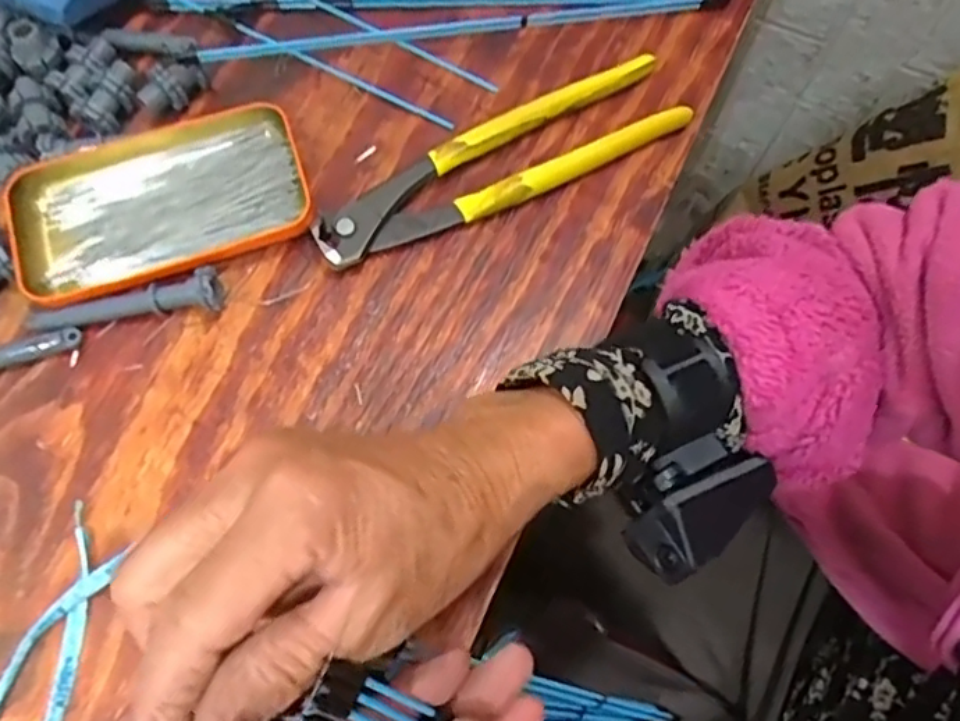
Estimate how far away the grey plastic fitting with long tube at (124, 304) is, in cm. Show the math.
Edge pixels: (29, 315), (224, 291)
Actual size parallel to the image plane: about 9.5 cm
Size in the image = sqrt((224 - 29)^2 + (315 - 291)^2) = 196 px
Focal length: about 780 px
Distance from the camera = focal length * actual size / size in the image = 780 * 9.5 / 196 = 37.8 cm
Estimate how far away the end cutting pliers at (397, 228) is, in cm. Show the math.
Edge pixels: (333, 265), (688, 105)
Actual size parallel to the image plane: about 20.0 cm
Size in the image = sqrt((688 - 333)^2 + (265 - 105)^2) = 389 px
Distance from the camera = focal length * actual size / size in the image = 780 * 20.0 / 389 = 40.1 cm
